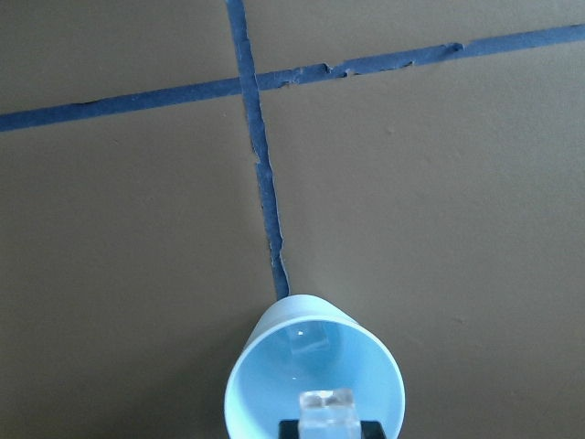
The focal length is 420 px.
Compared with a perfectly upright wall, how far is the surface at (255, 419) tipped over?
6 deg.
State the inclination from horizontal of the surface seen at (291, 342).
3 deg.
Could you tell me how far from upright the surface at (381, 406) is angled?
10 deg.
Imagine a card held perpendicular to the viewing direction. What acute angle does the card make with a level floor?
5 deg.
